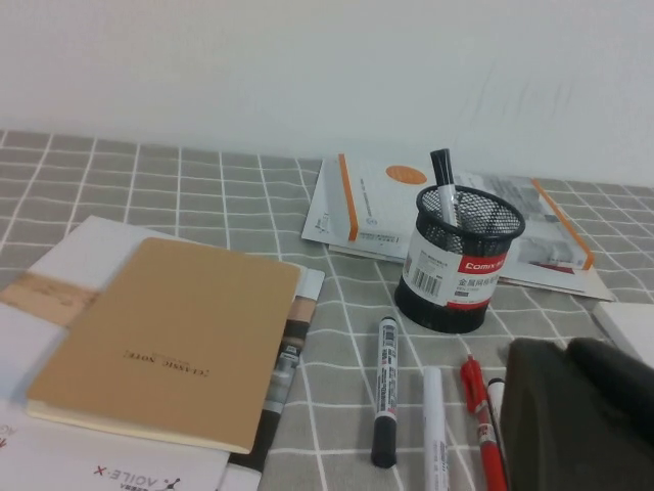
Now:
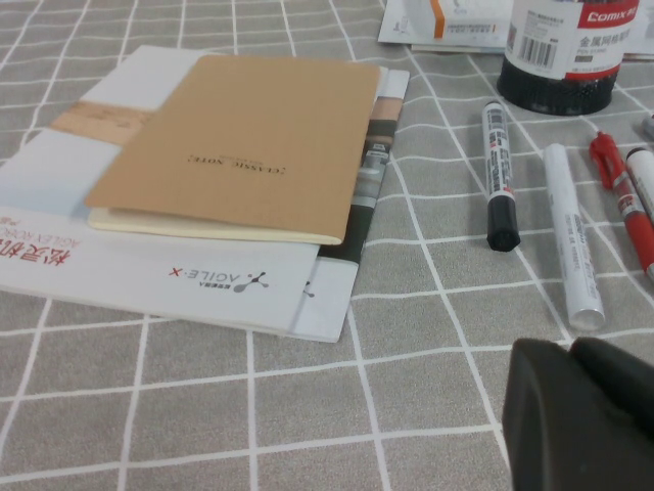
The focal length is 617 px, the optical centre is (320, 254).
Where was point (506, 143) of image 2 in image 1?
[394, 361]
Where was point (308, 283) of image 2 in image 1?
[216, 490]
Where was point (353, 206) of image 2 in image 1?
[263, 413]
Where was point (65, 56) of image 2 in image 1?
[17, 217]
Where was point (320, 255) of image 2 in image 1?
[229, 462]
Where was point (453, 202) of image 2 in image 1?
[347, 412]
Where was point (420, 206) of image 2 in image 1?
[319, 414]
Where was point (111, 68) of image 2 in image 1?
[60, 236]
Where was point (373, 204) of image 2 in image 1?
[280, 409]
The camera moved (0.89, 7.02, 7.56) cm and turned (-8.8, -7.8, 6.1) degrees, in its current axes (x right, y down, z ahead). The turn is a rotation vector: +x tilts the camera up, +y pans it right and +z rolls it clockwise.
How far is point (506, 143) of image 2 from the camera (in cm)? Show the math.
In image 1: (394, 361)
Lens distortion: small
With the camera's turn undone = (394, 361) rotated by (8.8, 7.8, -6.1) degrees = (486, 254)
Disparity in y = 254 − 143 = 111 px
Pixels from centre = 254 − 254 = 0 px
Depth = (focal length × move down − pixels from centre × move ahead) ÷ disparity = (617 × 7.02 − 0 × 7.56) ÷ 111 = (4331.34 − 0) ÷ 111 = 4331.34 ÷ 111 = 39.0 cm
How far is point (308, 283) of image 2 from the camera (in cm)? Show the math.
In image 1: (216, 490)
Lens distortion: small
With the camera's turn undone = (216, 490) rotated by (8.8, 7.8, -6.1) degrees = (323, 389)
Disparity in y = 389 − 283 = 106 px
Pixels from centre = 389 − 254 = 135 px
Depth = (focal length × move down − pixels from centre × move ahead) ÷ disparity = (617 × 7.02 − 135 × 7.56) ÷ 106 = (4331.34 − 1020.6) ÷ 106 = 3310.74 ÷ 106 = 31.2 cm
